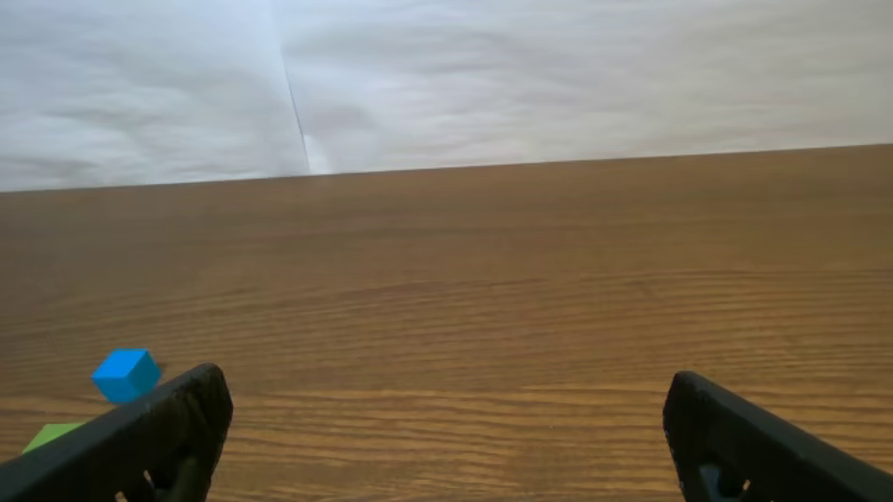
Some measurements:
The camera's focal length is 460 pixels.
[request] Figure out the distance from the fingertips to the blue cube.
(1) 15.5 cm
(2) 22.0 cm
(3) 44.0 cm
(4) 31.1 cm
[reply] 4
